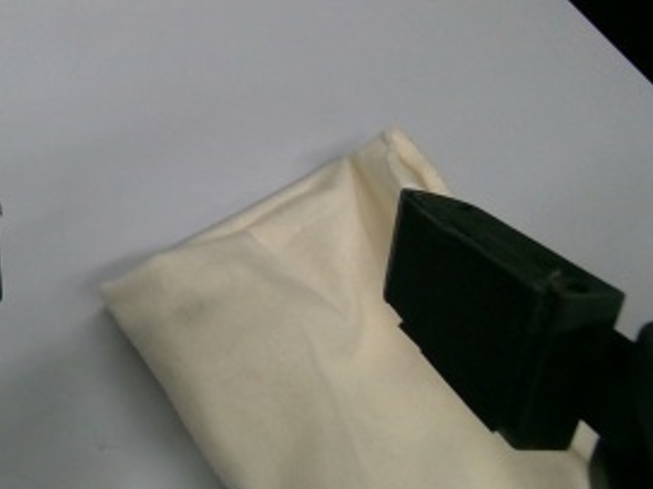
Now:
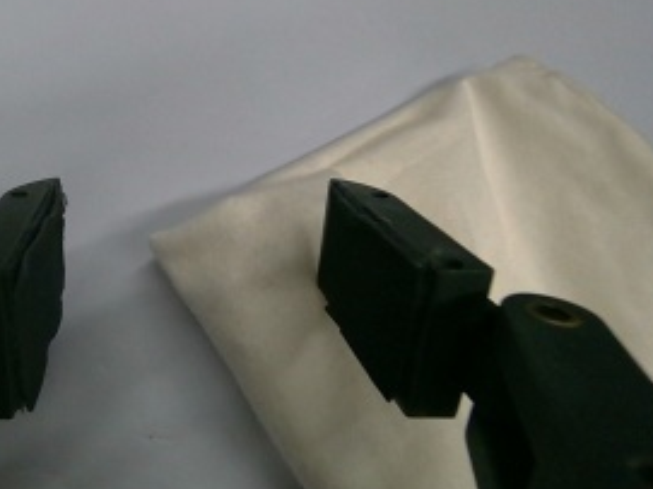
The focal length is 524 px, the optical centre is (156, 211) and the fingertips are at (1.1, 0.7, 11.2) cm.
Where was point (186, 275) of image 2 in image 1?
[128, 316]
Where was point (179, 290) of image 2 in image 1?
[123, 328]
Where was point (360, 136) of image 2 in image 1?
[270, 202]
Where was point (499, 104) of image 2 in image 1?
[370, 178]
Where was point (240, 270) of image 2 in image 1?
[168, 310]
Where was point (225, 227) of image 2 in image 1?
[157, 277]
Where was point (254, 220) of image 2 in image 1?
[182, 271]
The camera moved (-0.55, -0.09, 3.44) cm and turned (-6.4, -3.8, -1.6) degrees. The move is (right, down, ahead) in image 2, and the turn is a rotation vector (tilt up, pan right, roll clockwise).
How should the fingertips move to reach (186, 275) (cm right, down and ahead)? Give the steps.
Match in image 1: (128, 316)
Lens distortion: small
Without the rotation = (128, 316) rotated by (6.4, 3.8, 1.6) degrees = (161, 256)
Disparity in x = 161 - 186 = -25 px
Pixels from centre = 161 - 156 = 5 px
Depth = (focal length * move right - pixels from centre * move ahead) / disparity = (524 * (-0.55) - 5 * 3.44) / (-25) = (-288.2 - 17.2) / (-25) = -305.4 / (-25) = 12.2 cm
Right of the camera = (x - centre x) * depth / focal length = (186 - 156) * 12.2 / 524 = 0.7 cm
Down from the camera = (y - centre y) * depth / focal length = (275 - 211) * 12.2 / 524 = 1.5 cm
Offset = (right, down, depth) - fingertips = (0.7, 1.5, 12.2) - (1.1, 0.7, 11.2) = (-0.4, 0.8, 1.0) cm
Between the fingers? maybe
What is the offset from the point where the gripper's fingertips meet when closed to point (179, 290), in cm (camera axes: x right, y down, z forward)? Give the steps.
Match in image 1: (123, 328)
Lens distortion: small
Without the rotation = (123, 328) rotated by (6.4, 3.8, 1.6) degrees = (156, 267)
Disparity in x = 156 - 179 = -23 px
Pixels from centre = 156 - 156 = 0 px
Depth = (focal length * move right - pixels from centre * move ahead) / disparity = (524 * (-0.55) - 0 * 3.44) / (-23) = (-288.2 - 0) / (-23) = -288.2 / (-23) = 12.5 cm
Right of the camera = (x - centre x) * depth / focal length = (179 - 156) * 12.5 / 524 = 0.5 cm
Down from the camera = (y - centre y) * depth / focal length = (290 - 211) * 12.5 / 524 = 1.9 cm
Offset = (right, down, depth) - fingertips = (0.5, 1.9, 12.5) - (1.1, 0.7, 11.2) = (-0.6, 1.2, 1.3) cm
Between the fingers? maybe
